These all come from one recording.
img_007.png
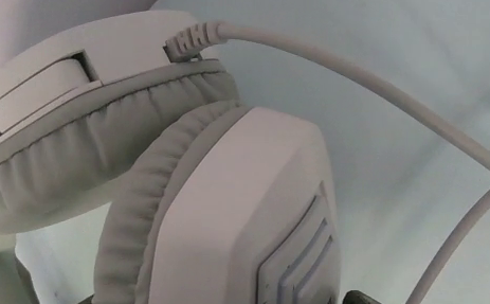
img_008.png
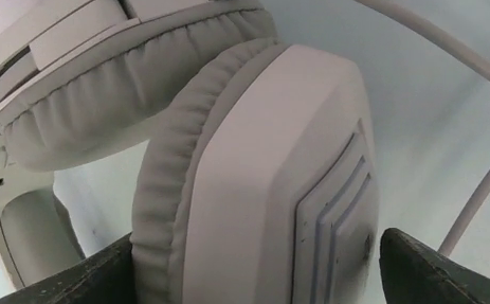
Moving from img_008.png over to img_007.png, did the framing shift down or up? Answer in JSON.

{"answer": "up"}

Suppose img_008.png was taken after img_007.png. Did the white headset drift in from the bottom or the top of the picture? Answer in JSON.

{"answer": "the bottom"}

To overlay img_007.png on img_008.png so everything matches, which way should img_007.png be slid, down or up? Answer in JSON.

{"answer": "up"}

